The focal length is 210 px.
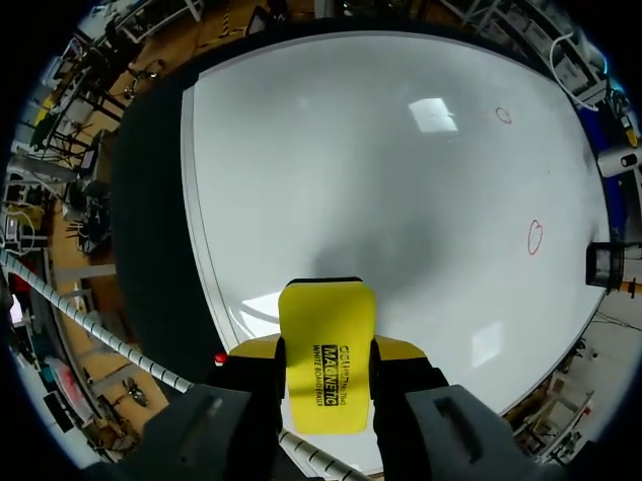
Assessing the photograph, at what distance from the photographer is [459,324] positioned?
160mm

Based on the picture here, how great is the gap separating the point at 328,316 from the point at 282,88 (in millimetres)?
209

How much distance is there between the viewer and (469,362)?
15.7 cm

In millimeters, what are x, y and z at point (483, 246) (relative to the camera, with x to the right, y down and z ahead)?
(154, 5, 161)

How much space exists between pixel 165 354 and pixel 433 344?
287 millimetres

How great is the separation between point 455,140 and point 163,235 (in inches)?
12.16

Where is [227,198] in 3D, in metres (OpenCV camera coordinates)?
(-0.081, -0.036, 0.171)

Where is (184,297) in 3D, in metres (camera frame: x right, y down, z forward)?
(-0.134, 0.054, 0.173)

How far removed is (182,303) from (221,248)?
75 millimetres

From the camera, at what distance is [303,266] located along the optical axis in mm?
167

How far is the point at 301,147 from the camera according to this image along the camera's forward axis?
0.558ft

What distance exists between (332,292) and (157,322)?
0.214 m

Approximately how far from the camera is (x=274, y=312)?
167 mm

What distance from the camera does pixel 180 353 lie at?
0.562ft

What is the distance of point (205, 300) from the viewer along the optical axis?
6.74 inches

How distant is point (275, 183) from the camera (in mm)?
170

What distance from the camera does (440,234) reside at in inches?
6.43

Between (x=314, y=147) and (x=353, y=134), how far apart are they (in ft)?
0.118
